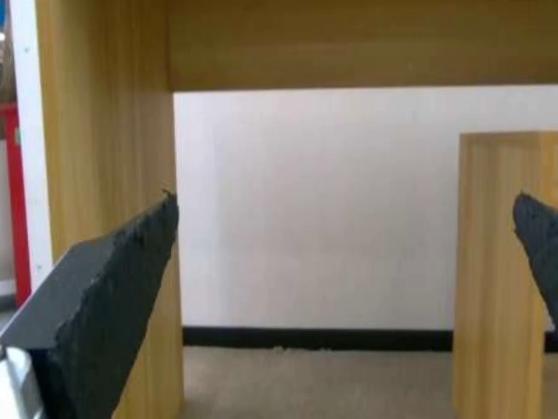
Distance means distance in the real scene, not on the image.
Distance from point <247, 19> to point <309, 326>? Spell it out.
Sixty-five centimetres
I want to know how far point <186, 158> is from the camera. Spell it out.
One hundred nineteen centimetres
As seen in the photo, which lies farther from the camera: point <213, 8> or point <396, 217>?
Point <396, 217>
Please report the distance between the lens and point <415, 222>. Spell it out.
One hundred eleven centimetres
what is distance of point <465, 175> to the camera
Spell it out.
Eighty-one centimetres
